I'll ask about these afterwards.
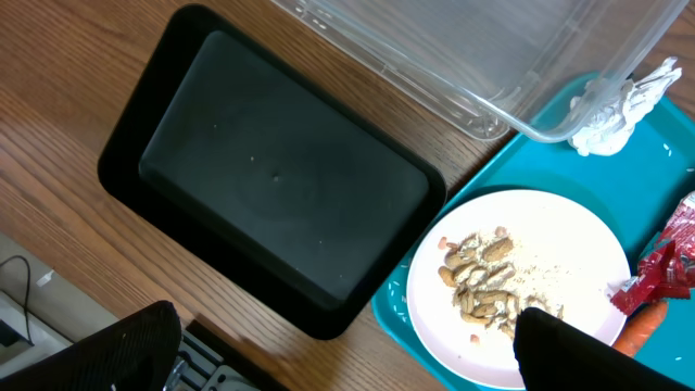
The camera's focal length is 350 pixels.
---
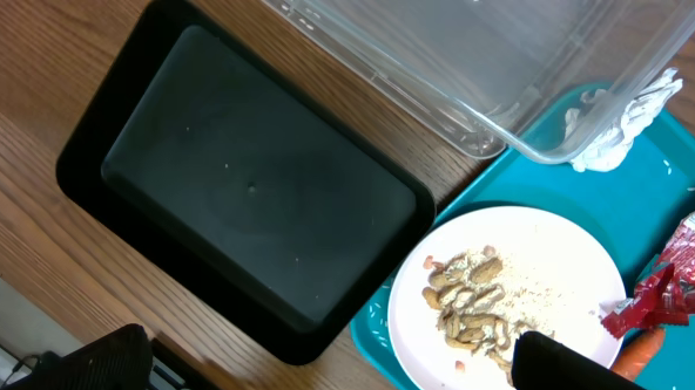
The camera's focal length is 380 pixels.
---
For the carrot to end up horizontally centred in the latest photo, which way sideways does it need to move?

left

